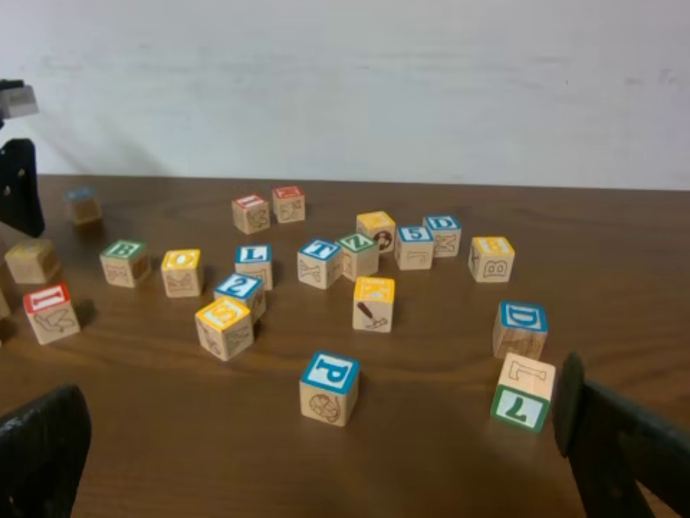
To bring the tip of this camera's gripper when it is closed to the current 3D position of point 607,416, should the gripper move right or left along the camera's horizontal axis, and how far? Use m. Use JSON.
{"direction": "right", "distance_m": 0.052}

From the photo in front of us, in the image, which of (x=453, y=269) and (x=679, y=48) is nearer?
(x=453, y=269)

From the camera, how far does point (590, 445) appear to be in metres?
0.089

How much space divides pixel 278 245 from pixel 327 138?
0.616 feet

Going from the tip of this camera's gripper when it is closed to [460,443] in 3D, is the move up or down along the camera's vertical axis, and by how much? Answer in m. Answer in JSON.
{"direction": "down", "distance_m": 0.076}

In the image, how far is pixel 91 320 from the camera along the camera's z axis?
370 mm

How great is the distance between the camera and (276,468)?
265mm

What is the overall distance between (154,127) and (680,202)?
2.180 feet

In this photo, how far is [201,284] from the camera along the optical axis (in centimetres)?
40.5

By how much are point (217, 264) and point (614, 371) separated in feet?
1.109

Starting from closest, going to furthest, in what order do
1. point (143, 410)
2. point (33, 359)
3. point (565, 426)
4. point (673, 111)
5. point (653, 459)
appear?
point (653, 459) → point (565, 426) → point (143, 410) → point (33, 359) → point (673, 111)

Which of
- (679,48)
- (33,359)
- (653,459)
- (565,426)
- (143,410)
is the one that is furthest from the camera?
(679,48)

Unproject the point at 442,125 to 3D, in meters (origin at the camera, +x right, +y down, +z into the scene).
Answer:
(0.118, -0.164, 0.580)

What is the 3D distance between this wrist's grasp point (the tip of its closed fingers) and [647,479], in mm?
56

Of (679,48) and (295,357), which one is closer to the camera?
(295,357)

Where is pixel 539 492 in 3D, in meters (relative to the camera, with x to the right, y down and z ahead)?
(0.105, 0.127, 0.258)

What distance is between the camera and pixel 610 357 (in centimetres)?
35.1

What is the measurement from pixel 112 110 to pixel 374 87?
0.335 m

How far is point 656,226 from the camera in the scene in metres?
0.530

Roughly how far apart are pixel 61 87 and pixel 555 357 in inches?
24.87

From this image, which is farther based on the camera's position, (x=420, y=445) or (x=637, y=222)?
(x=637, y=222)

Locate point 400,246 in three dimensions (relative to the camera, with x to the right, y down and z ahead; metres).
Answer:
(0.050, -0.011, 0.435)

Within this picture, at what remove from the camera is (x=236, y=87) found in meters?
0.563

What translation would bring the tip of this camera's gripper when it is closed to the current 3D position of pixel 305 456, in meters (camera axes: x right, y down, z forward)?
(-0.018, 0.081, 0.177)

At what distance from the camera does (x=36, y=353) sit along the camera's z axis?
335 mm

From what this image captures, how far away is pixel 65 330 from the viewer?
34.8 centimetres

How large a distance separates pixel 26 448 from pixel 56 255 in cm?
45.2
